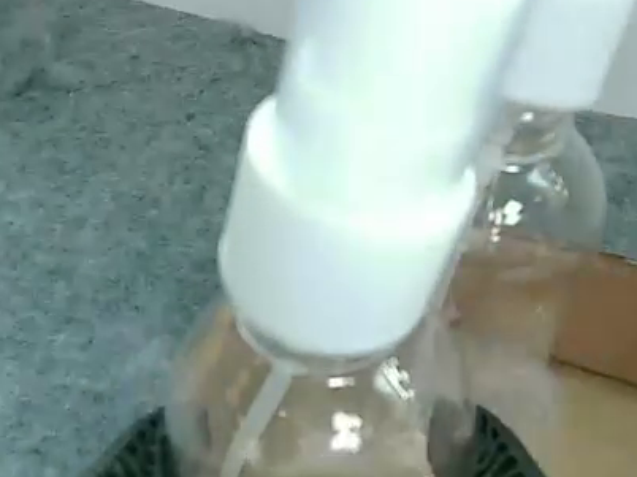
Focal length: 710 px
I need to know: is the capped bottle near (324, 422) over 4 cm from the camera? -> Yes.
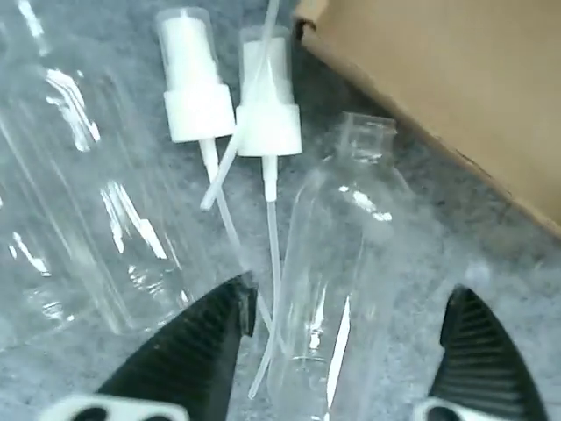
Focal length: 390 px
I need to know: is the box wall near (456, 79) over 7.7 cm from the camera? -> Yes.
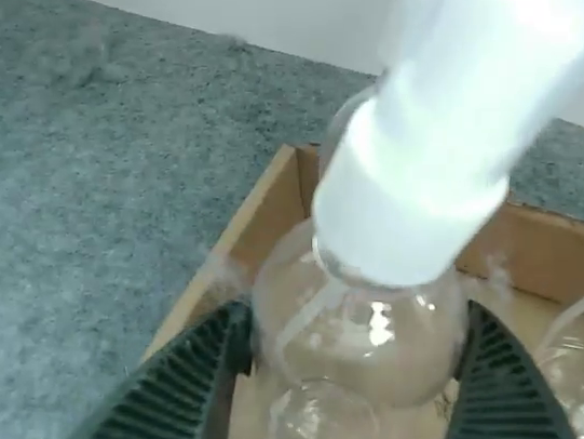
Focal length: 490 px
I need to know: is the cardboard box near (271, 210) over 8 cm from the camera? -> Yes.
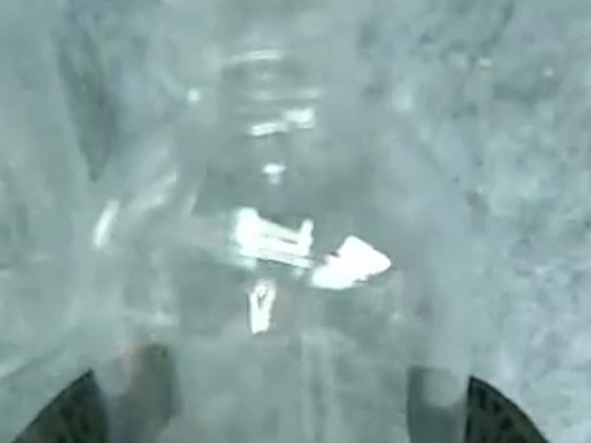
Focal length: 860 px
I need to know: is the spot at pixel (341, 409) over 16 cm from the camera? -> No.
